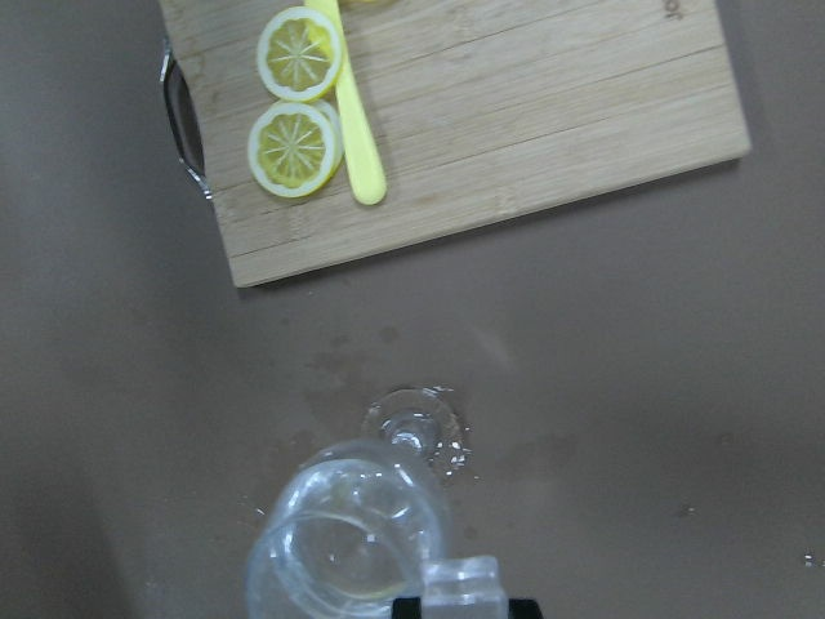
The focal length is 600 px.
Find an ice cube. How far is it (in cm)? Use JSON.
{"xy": [463, 580], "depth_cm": 15.6}
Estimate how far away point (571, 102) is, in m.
0.358
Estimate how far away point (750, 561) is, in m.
0.372
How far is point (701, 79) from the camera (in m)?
0.346
